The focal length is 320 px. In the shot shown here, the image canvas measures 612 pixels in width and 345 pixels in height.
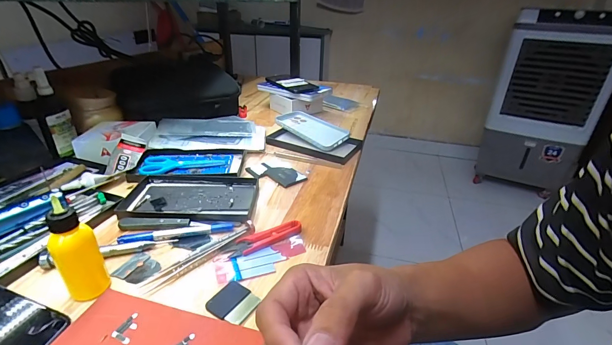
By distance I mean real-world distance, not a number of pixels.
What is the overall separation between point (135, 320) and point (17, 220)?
0.217 meters

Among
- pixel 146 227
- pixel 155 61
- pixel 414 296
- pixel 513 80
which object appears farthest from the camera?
pixel 513 80

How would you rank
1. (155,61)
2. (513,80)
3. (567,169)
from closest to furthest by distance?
(155,61)
(513,80)
(567,169)

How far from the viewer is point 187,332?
10.91 inches

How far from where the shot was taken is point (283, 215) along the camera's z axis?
0.450 meters

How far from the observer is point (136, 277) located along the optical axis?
0.335 meters

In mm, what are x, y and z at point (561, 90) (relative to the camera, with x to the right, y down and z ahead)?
(1078, -344, 1356)

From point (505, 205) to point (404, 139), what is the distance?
67.8cm

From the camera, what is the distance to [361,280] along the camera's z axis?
0.655 feet

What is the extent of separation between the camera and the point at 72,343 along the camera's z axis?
0.872 feet

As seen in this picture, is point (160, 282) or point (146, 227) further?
point (146, 227)

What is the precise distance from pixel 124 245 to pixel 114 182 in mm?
158

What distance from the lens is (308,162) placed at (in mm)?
578

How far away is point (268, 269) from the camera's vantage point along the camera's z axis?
352mm

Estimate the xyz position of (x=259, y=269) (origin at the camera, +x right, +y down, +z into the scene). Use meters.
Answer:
(-0.051, 0.106, 0.352)

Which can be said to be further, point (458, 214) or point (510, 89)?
point (458, 214)

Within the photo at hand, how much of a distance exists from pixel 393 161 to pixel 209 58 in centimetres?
132.0

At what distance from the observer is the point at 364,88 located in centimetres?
102.3

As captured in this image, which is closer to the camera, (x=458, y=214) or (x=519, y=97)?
(x=519, y=97)

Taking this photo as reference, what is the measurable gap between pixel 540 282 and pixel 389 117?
1689 mm

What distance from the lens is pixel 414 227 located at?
1590 mm

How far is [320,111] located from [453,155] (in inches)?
55.95

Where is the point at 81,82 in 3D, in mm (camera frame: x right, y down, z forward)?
(-436, -175, 625)
